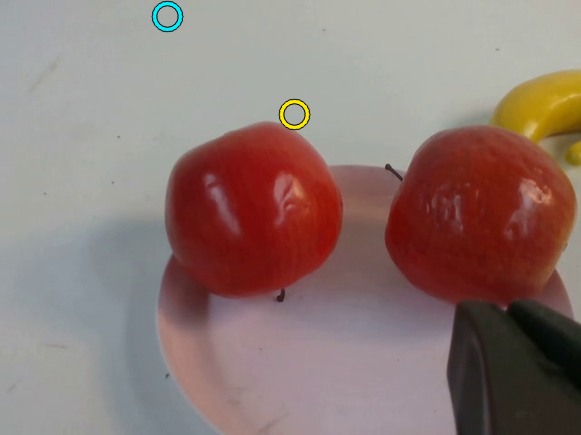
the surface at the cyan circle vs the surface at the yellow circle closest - the surface at the yellow circle
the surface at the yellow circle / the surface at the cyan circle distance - 8.3 inches
